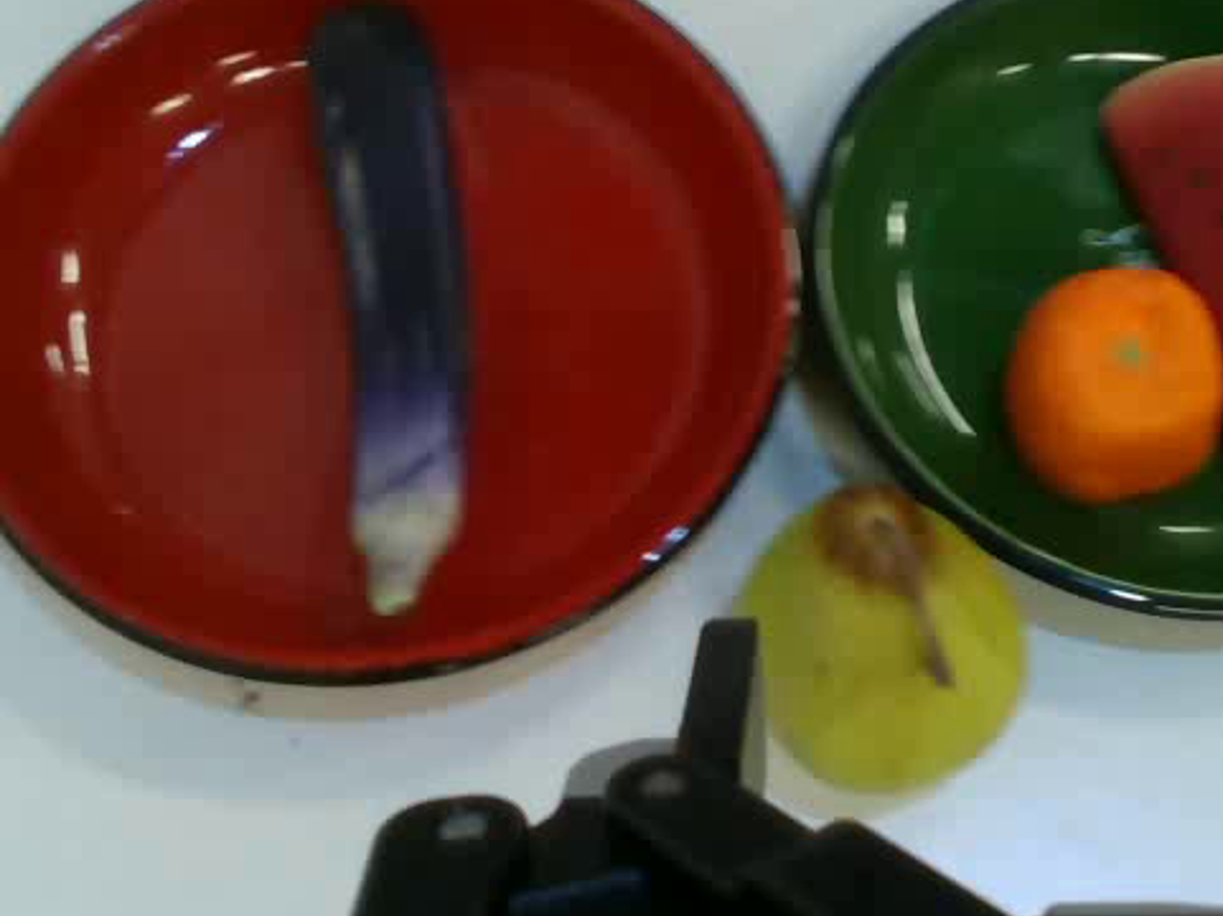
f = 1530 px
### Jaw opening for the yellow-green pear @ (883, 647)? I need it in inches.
Close to 2.9 in.

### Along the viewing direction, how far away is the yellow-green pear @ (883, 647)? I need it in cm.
Around 36.7 cm.

